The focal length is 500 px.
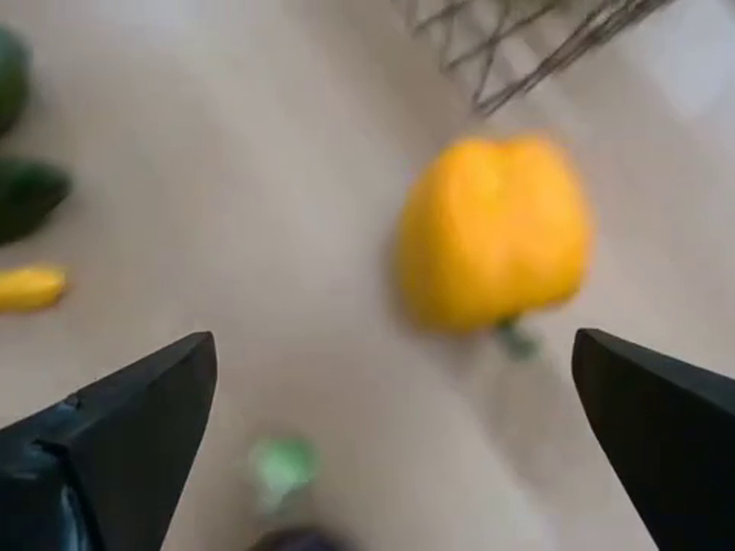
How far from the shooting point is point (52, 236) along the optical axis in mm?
239

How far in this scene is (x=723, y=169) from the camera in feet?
0.910

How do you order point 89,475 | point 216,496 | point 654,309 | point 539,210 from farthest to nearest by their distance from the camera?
point 654,309 → point 216,496 → point 539,210 → point 89,475

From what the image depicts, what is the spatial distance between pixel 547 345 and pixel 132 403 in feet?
0.716

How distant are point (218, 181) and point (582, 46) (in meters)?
0.216

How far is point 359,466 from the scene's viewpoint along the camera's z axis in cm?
23.1

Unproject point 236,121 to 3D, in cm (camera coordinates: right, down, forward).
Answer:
(-6.9, -8.1, 25.8)

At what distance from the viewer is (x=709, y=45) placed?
292mm

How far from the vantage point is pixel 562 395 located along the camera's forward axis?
0.101 m

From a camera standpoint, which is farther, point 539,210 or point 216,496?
point 216,496

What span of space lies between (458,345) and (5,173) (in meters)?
0.226

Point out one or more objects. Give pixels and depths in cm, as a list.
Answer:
- yellow pepper (495,230): 18.7 cm

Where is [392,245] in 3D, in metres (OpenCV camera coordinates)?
(0.012, -0.015, 0.253)

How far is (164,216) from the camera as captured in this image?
0.805 feet

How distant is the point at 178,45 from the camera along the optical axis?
0.866 ft

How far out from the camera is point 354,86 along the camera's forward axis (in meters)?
0.268

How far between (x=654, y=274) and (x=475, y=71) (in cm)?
14.4

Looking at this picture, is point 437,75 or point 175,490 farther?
point 437,75
